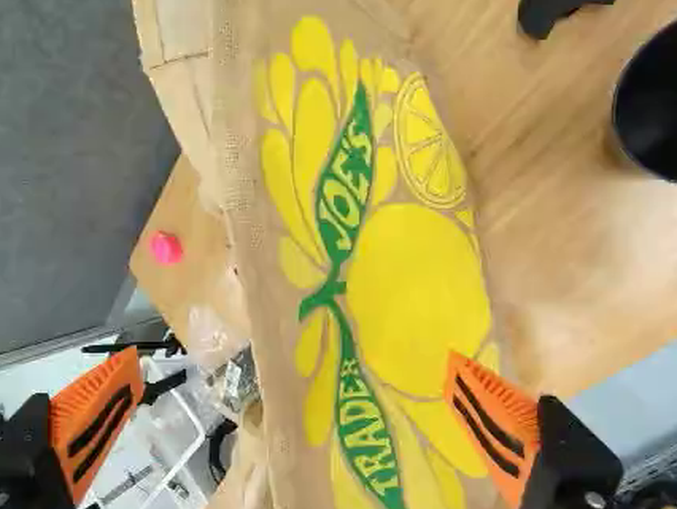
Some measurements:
The image puts the point at (615,417) at a depth of ninety-seven centimetres.
The point at (634,282) has a depth from the camera of thirty-seven centimetres.
From the viewpoint of this photo, the point at (385,73) is thirty-three centimetres away.
The depth gap between the point at (69,89) and the farther point at (107,322) is forty-two centimetres.
In this image, the depth of the point at (170,271) is roughly sixty-seven centimetres.
